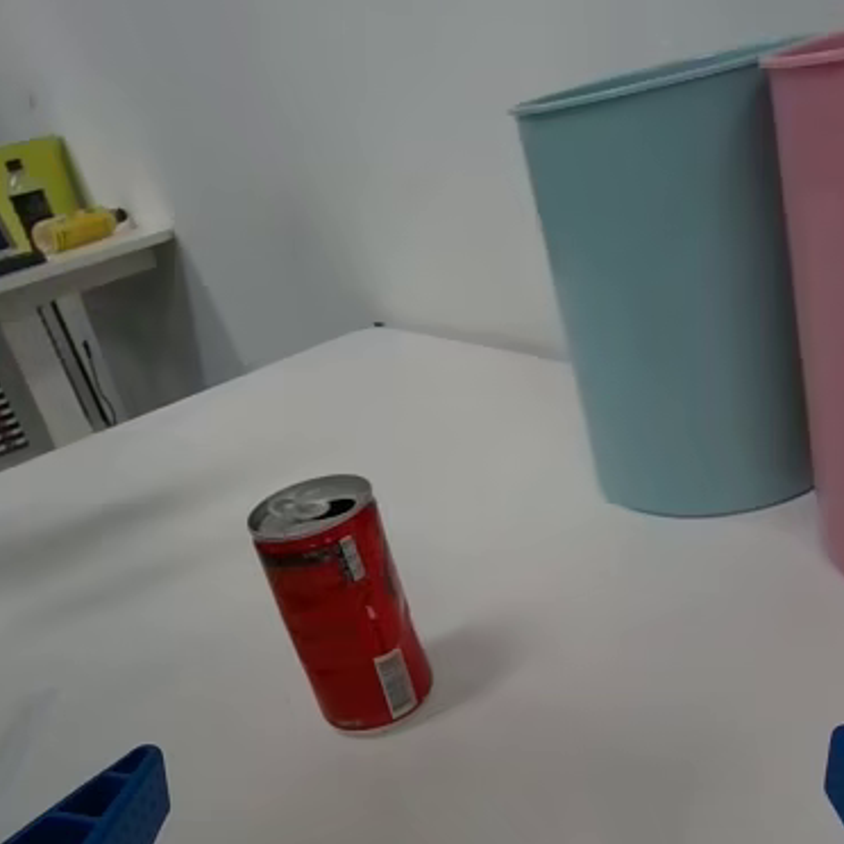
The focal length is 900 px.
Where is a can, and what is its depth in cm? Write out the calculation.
Location: (341, 604)
Edge pixels: (301, 484), (383, 729)
Apparent size = sqrt((383 - 301)^2 + (729 - 484)^2) = 258 px
Real size: about 11.0 cm
Distance = focal length * real size / apparent size = 900 * 11.0 / 258 = 38.4 cm
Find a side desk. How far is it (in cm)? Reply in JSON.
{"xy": [51, 264], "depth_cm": 158.2}
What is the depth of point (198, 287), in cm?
167.3
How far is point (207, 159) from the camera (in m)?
1.337
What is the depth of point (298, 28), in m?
0.949
